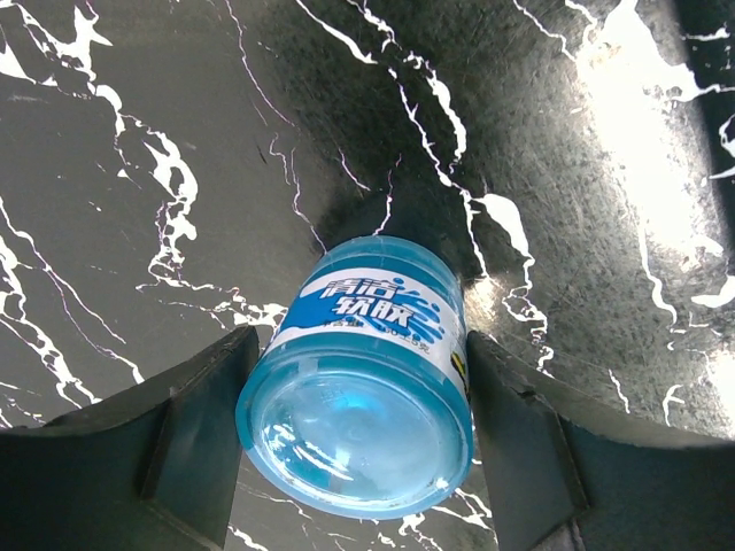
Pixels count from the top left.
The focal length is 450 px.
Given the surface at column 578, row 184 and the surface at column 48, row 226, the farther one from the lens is the surface at column 48, row 226.
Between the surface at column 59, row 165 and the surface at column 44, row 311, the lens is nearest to the surface at column 59, row 165.
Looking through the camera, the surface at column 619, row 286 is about one hundred fifty-nine millimetres away.
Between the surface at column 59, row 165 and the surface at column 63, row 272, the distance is fifty-three millimetres.
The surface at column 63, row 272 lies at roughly two hundred six millimetres from the camera.
